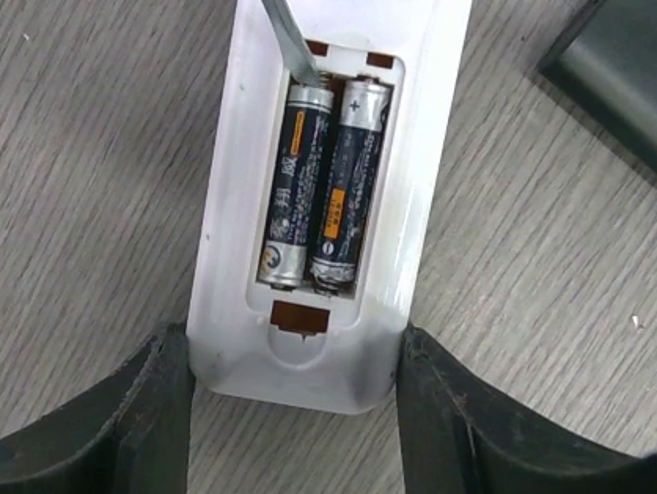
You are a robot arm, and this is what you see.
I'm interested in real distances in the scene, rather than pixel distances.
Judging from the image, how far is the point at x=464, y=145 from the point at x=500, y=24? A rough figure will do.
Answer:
29 millimeters
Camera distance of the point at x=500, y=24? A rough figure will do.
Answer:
147 millimeters
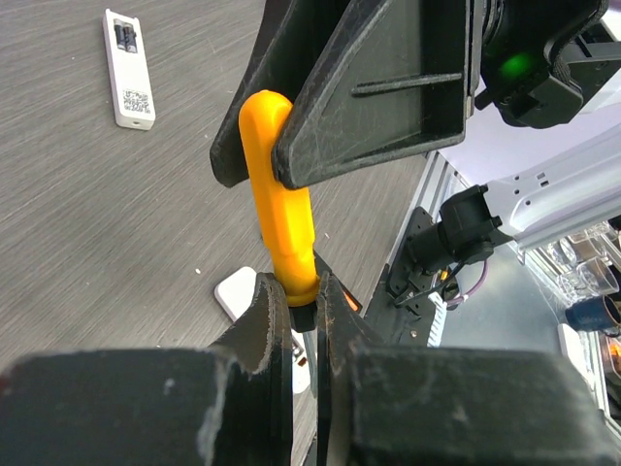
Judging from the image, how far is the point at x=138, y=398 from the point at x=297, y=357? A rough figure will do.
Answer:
359 millimeters
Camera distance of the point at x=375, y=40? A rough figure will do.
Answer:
118 millimeters
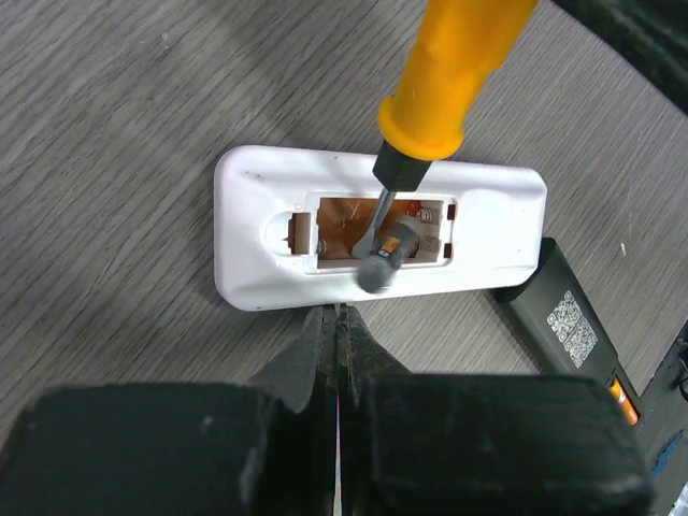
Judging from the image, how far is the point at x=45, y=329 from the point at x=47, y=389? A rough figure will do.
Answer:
18 millimeters
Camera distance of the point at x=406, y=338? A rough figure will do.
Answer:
173 millimeters
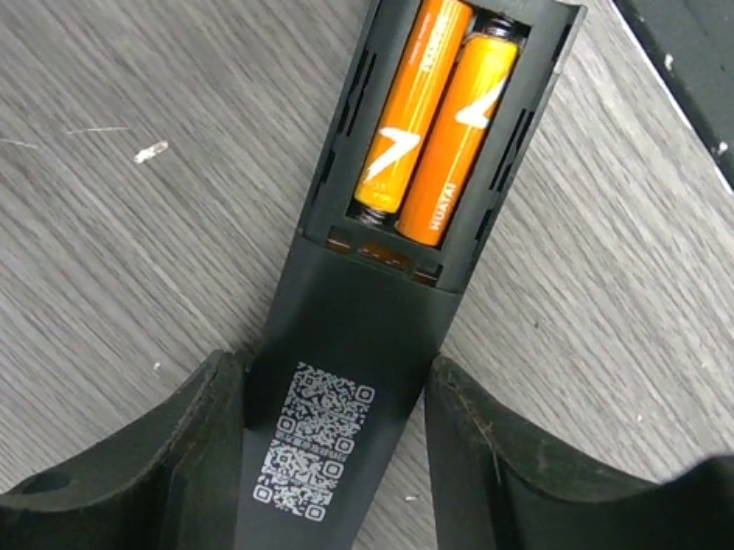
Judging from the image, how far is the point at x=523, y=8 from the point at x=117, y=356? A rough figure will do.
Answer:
124 millimeters
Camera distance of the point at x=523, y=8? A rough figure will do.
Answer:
119 millimeters
